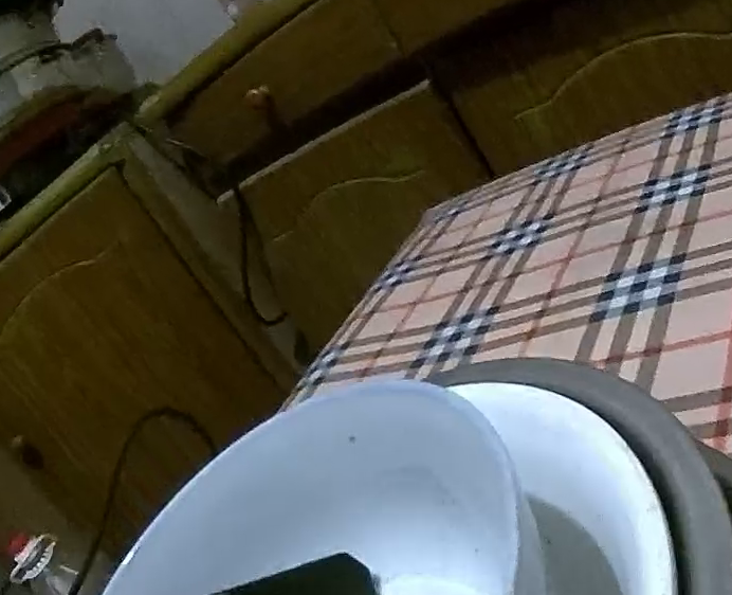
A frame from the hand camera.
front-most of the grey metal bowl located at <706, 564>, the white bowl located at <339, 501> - The grey metal bowl.
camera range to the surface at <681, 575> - 97 millimeters.
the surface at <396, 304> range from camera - 467 millimeters.
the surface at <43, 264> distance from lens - 972 millimeters.
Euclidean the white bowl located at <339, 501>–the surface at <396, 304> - 300 millimeters.
